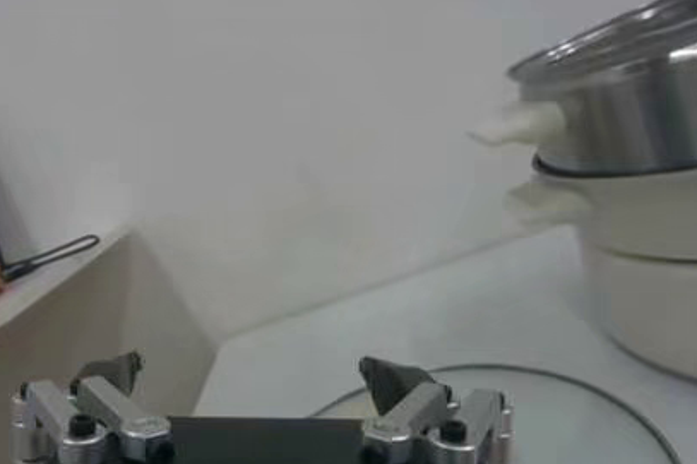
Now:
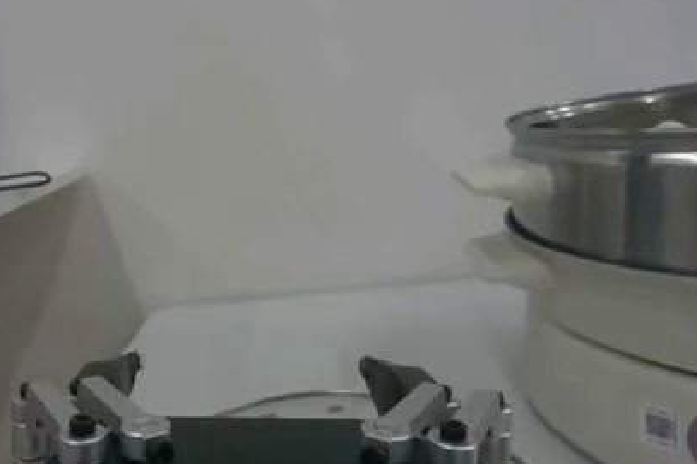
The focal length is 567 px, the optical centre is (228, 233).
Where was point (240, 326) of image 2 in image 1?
[310, 335]
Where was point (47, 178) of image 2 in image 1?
[96, 240]
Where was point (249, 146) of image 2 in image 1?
[276, 163]
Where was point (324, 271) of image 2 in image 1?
[379, 264]
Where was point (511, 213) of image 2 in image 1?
[537, 158]
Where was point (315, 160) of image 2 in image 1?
[343, 160]
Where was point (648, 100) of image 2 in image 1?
[645, 16]
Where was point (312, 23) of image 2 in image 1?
[306, 34]
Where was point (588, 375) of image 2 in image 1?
[657, 292]
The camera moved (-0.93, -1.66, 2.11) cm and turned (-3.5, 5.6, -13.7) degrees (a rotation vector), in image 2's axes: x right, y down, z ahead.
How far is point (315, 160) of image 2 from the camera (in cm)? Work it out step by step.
Same point in image 1: (343, 160)
Lens distortion: small
With the camera's turn undone = (343, 160) rotated by (3.5, -5.6, 13.7) degrees = (305, 149)
Disparity in y = 149 - 160 = -11 px
Pixels from centre = 149 - 233 = -84 px
Depth = (focal length × move down - pixels from centre × move ahead) / disparity = (567 × (-1.66) - (-84) × 2.11) / (-11) = (-941.22 - (-177.24)) / (-11) = -763.98 / (-11) = 69.5 cm
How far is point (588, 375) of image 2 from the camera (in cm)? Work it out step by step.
Same point in image 1: (657, 292)
Lens distortion: small
With the camera's turn undone = (657, 292) rotated by (3.5, -5.6, 13.7) degrees = (553, 341)
Disparity in x = 553 - 588 = -35 px
Pixels from centre = 553 - 228 = 325 px
Depth = (focal length × move right - pixels from centre × move ahead) / disparity = (567 × (-0.93) - 325 × 2.11) / (-35) = (-527.31 - 685.75) / (-35) = -1213.06 / (-35) = 34.7 cm
